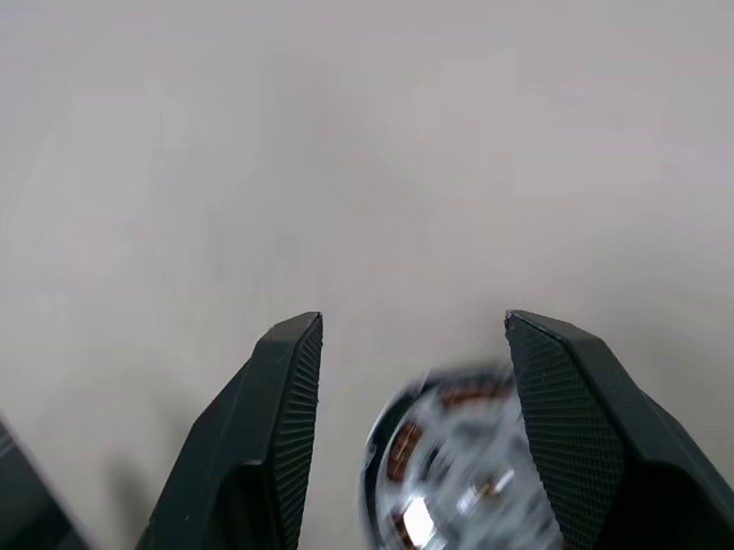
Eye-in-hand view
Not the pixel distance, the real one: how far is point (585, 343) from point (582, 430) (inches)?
roughly 0.6 in
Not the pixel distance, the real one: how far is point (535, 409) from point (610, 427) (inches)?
roughly 1.1 in
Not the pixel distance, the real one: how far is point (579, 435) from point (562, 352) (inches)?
roughly 0.5 in
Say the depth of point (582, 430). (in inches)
roughly 2.8 in
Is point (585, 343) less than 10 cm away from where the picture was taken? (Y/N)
Y
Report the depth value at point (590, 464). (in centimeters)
roughly 6.8 cm
